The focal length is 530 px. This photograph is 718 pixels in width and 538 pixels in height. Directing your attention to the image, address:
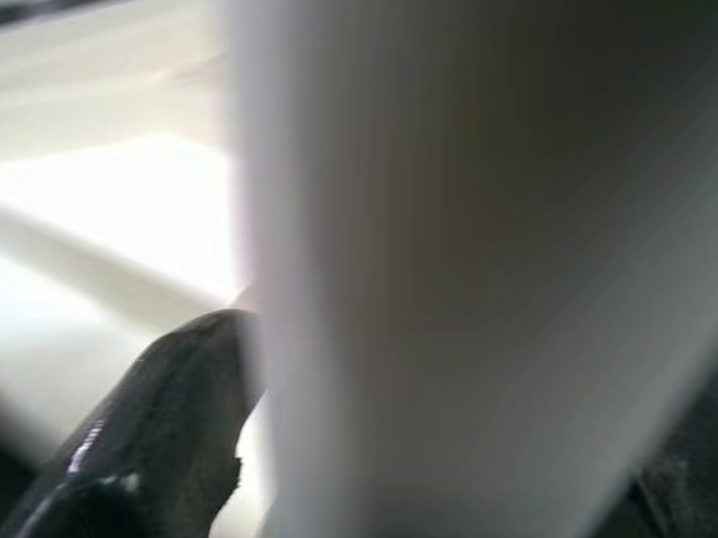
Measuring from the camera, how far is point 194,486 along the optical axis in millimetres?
70

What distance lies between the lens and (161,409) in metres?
0.064

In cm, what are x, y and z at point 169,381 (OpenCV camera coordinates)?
(-2.4, 1.4, 6.8)

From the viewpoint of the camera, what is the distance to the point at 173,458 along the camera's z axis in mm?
63

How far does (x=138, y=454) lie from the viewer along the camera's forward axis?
60mm

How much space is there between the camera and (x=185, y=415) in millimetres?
66

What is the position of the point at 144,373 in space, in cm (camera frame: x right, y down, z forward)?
(-2.8, 1.4, 7.1)

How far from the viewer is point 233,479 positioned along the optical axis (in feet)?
0.286

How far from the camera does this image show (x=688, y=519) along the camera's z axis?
6.2 centimetres

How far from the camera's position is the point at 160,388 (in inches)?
2.61

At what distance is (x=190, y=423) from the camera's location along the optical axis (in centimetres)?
6.7
